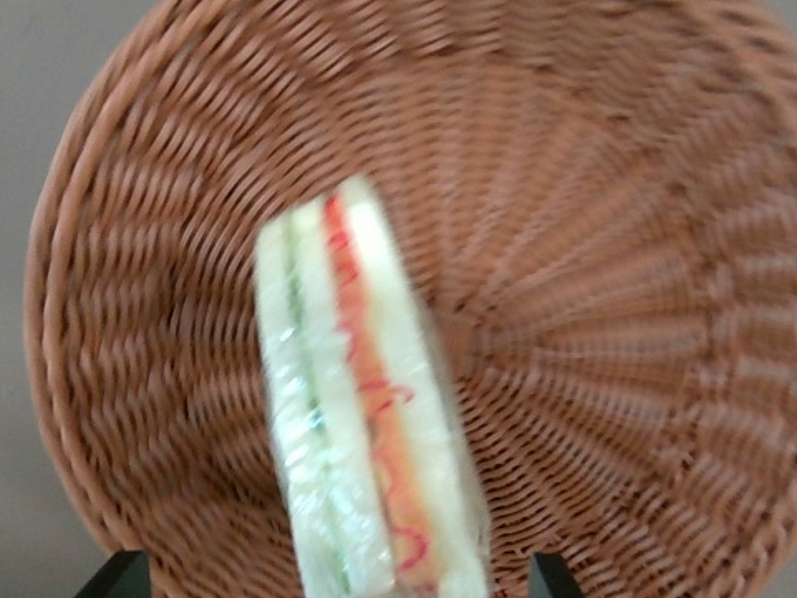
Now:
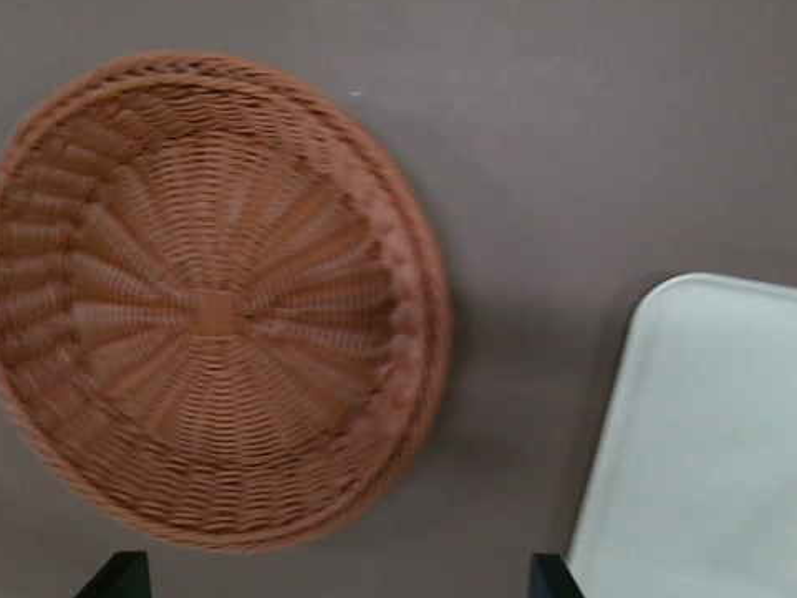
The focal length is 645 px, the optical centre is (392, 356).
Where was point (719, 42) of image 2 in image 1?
out of view
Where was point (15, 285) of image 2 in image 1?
[99, 270]
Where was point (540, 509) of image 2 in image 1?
out of view
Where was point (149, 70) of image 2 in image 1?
out of view
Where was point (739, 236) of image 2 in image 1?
out of view
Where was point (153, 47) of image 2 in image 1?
out of view
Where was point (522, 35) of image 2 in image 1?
out of view
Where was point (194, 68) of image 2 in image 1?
out of view
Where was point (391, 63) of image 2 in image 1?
out of view
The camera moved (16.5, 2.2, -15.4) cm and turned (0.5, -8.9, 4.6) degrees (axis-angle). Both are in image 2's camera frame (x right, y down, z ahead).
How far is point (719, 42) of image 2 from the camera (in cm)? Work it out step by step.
In image 1: out of view, so can't triangulate
Depth ≈ 34.3 cm
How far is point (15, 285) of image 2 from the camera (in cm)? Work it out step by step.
In image 1: (99, 270)
Lens distortion: small
Corrected for the turn = (99, 270) rotated by (-0.5, 8.9, -4.6) degrees = (208, 299)
Parallax in x = 208 − 15 = 193 px
Pixels from centre = 208 − 392 = -184 px
Depth = (focal length × move right − pixels from centre × move ahead) ÷ parallax = (645 × 16.5 − (-184) × (-15.4)) ÷ 193 = (10642.5 − 2833.6) ÷ 193 = 7808.9 ÷ 193 = 40.5 cm
